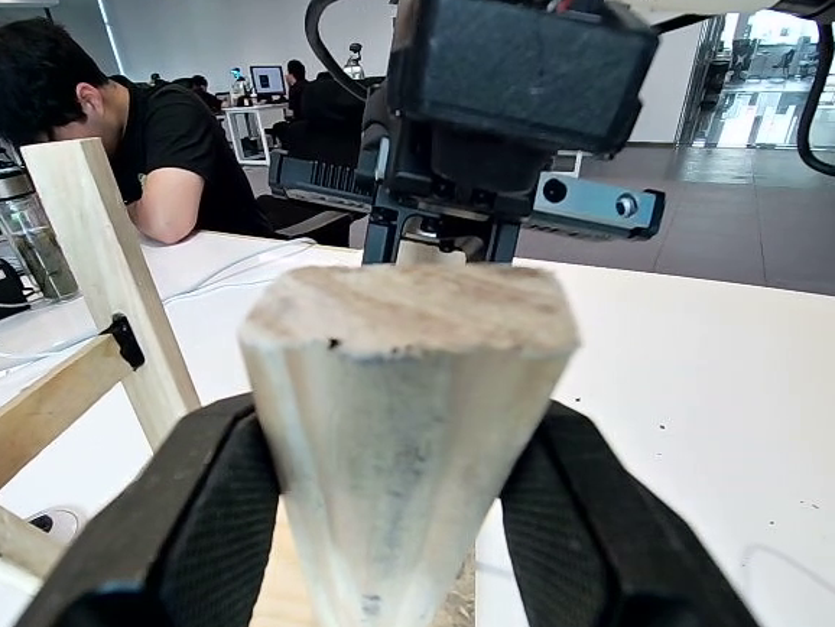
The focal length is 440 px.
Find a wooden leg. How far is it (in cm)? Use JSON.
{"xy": [101, 217], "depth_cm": 18.8}
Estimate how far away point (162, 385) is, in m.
0.228
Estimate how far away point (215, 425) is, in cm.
7.1
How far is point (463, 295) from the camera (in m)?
0.066
